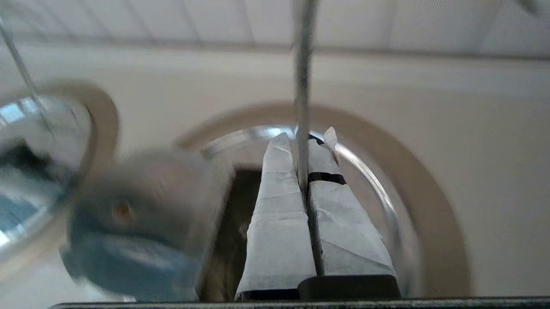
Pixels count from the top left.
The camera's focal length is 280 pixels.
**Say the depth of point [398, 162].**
Roughly 26.0cm

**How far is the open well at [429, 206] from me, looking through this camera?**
Roughly 23.5cm

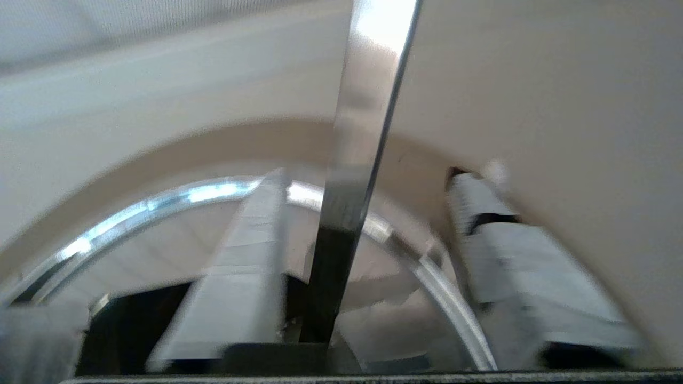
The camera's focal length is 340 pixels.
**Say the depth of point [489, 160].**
Roughly 14.7cm

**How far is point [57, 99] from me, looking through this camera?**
Roughly 22.3cm

